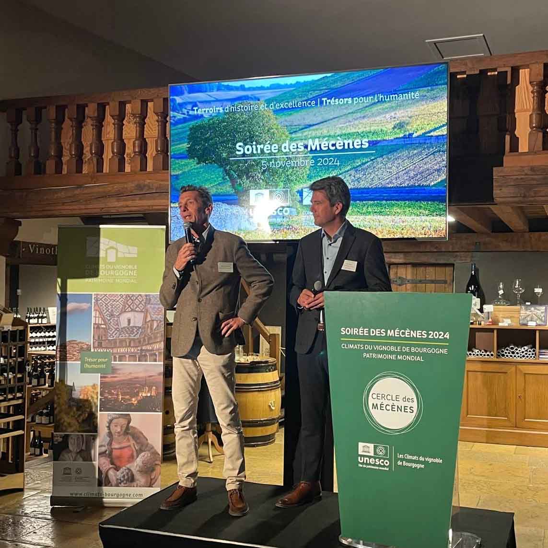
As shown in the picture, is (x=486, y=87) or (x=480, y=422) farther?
(x=480, y=422)

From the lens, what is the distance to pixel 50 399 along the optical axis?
670 cm

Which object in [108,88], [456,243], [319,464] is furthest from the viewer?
[456,243]

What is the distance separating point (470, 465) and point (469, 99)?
3.69 meters

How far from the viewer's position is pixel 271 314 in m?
9.84

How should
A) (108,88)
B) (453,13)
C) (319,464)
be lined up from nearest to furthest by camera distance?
(319,464) → (453,13) → (108,88)

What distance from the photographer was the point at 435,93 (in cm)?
414

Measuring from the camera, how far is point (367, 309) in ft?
10.1

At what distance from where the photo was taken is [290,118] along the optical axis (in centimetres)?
442

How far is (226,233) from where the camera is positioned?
4293 mm

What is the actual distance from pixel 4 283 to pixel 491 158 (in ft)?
15.3

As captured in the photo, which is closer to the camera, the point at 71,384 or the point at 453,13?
the point at 71,384

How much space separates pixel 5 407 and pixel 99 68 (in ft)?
11.6

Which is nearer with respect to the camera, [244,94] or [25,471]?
[244,94]

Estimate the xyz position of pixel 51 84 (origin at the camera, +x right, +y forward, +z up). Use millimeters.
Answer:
(-2127, 6578, 1807)

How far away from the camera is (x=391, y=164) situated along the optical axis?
419cm

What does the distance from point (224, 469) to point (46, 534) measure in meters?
1.58

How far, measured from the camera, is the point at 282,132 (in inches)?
175

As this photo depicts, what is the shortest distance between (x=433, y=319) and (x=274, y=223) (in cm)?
167

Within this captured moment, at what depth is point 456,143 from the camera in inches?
187

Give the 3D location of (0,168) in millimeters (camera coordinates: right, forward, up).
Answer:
(-2422, 6098, 933)

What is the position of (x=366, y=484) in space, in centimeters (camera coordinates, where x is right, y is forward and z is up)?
(41, 305, -93)

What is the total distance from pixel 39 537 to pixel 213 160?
9.08 feet
